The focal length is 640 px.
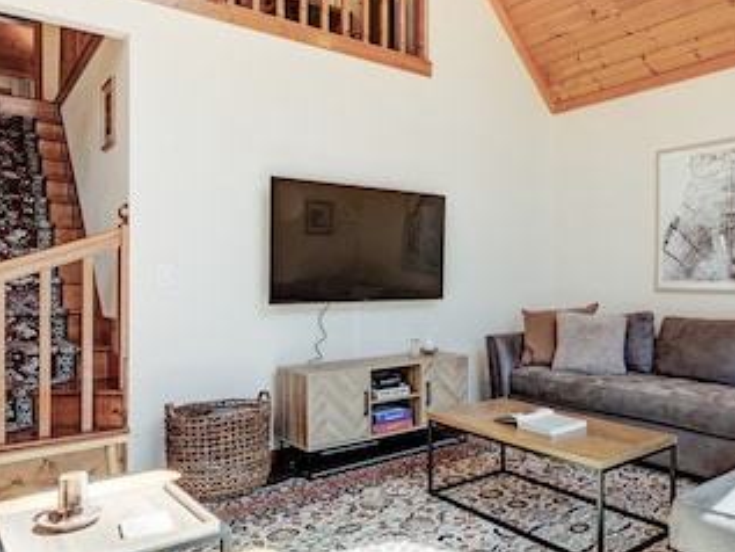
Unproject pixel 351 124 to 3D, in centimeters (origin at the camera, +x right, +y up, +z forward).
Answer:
(-7, 98, 421)

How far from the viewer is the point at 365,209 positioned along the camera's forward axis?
4115 mm

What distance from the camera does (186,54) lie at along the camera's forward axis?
12.2 feet

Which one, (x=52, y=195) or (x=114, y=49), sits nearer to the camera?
(x=114, y=49)

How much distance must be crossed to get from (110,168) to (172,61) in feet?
2.89

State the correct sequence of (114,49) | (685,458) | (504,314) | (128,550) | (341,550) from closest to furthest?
(128,550) < (341,550) < (685,458) < (114,49) < (504,314)

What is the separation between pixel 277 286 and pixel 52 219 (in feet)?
7.72

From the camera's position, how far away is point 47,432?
3189 mm

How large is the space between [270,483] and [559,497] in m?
1.55

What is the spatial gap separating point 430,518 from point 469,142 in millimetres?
2818

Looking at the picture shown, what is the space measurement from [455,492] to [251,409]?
114 cm

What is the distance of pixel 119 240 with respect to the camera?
3385mm

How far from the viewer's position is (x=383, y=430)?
12.6 ft

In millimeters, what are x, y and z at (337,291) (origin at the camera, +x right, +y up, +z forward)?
(-153, -93, 4011)

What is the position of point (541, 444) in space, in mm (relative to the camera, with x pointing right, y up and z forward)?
(735, -702, 2584)

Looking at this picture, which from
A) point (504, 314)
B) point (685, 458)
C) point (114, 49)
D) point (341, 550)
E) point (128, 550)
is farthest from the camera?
point (504, 314)

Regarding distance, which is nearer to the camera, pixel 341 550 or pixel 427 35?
pixel 341 550

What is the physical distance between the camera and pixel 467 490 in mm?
3248

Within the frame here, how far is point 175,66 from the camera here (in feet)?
12.1

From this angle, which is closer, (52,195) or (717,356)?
(717,356)

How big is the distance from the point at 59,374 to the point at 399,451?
201 cm

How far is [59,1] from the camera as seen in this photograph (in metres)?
3.45

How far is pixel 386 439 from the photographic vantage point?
4.09m
